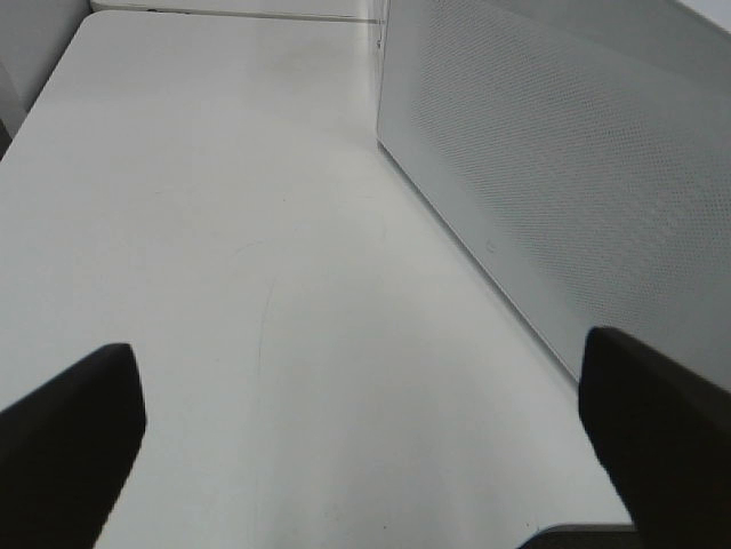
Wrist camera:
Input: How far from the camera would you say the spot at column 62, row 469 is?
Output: I'd say 3.6in.
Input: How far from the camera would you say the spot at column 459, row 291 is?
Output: I'd say 17.2in.
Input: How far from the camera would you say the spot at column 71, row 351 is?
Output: I'd say 15.1in.
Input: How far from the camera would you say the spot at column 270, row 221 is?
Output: I'd say 18.7in.
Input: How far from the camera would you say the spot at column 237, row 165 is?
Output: I'd say 20.5in.
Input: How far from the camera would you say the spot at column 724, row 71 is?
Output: I'd say 9.2in.
